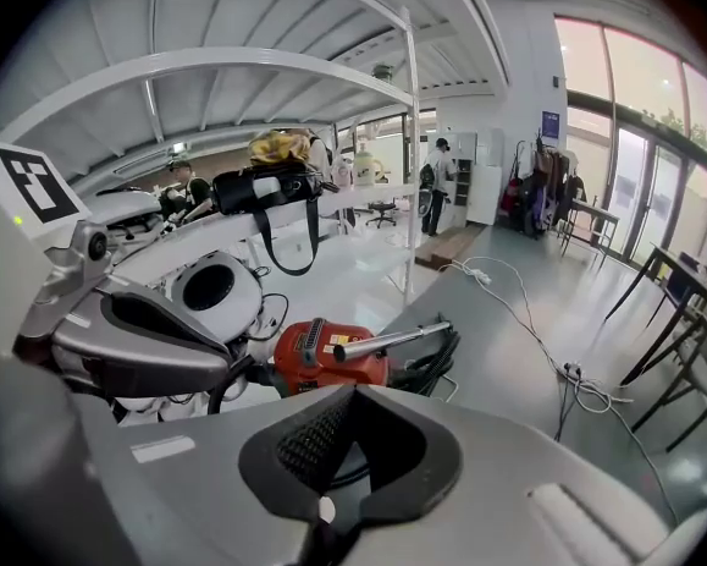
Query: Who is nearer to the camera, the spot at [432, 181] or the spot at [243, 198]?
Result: the spot at [243, 198]
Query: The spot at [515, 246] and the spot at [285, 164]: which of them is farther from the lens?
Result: the spot at [515, 246]
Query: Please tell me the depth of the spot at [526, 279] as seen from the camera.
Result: approximately 1.37 m
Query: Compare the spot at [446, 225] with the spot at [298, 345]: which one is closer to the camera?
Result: the spot at [298, 345]
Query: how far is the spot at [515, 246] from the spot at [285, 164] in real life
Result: approximately 2.97 m
